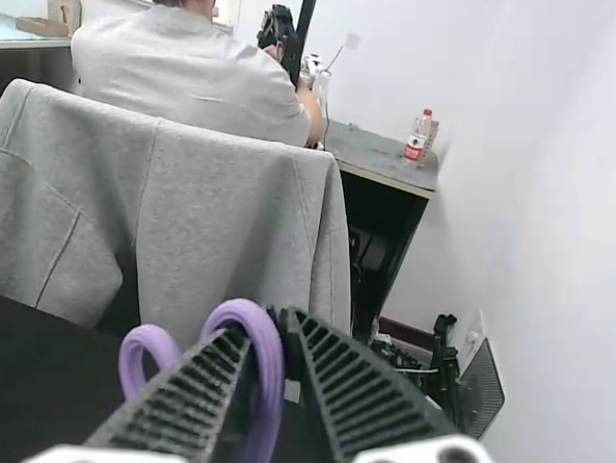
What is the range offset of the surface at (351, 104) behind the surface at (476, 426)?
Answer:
About 67.8cm further away.
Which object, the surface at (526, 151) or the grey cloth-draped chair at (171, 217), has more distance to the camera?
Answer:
That would be the surface at (526, 151).
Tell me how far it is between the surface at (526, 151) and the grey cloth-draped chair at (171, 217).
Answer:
I'd say 127.3cm.
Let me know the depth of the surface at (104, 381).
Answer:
The camera is 51.1cm from the surface at (104, 381).
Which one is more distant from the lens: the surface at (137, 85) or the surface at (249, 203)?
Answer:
The surface at (137, 85), by depth.
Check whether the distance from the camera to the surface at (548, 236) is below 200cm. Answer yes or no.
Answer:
Yes.
